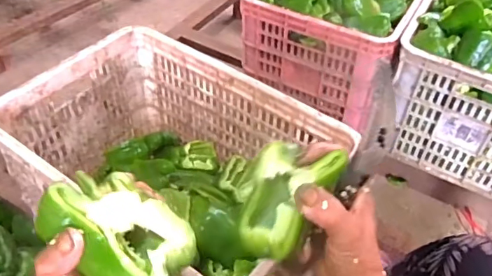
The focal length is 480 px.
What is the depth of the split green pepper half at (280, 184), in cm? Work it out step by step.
Edge pixels: (341, 148), (277, 262)
Actual size: about 10.8 cm
Size in pixels = sqrt((341 - 277)^2 + (262 - 148)^2) = 131 px
Distance from the camera = focal length * actual size / size in pixels = 480 * 10.8 / 131 = 39.6 cm
